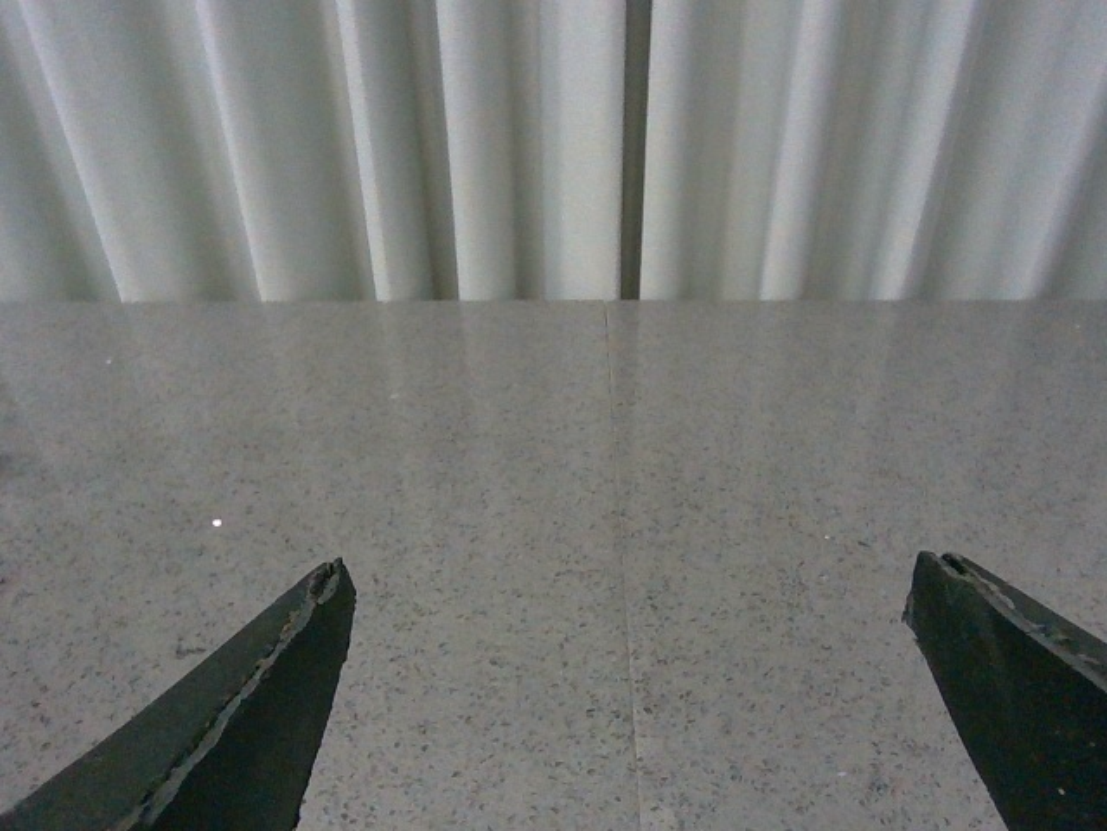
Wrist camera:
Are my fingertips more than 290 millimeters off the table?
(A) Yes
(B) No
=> (B)
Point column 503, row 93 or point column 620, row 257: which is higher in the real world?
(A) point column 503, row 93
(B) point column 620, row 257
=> (A)
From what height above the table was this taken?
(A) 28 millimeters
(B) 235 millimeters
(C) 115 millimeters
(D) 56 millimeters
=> (B)
